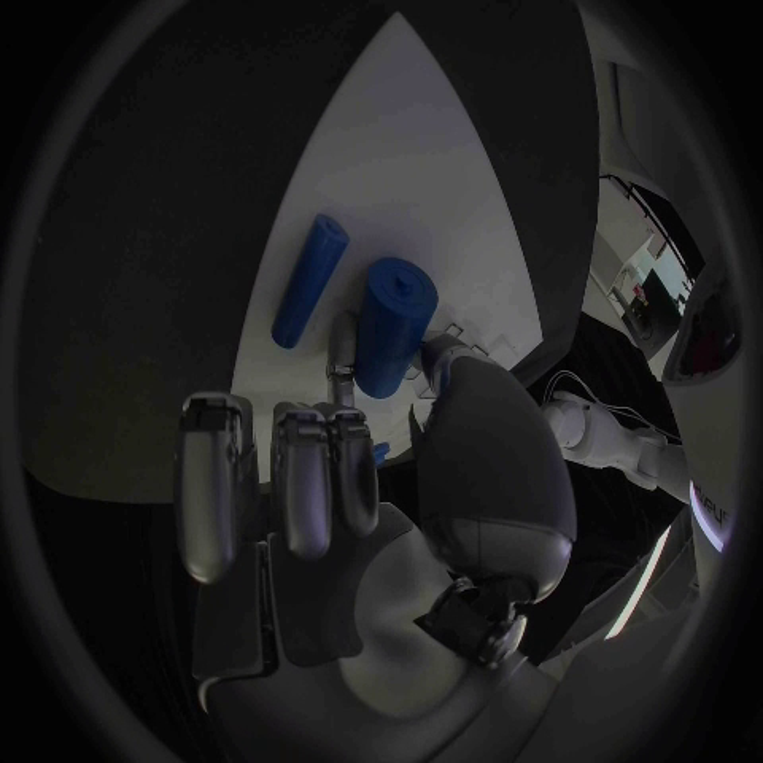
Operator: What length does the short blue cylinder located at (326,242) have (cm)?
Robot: 4.8
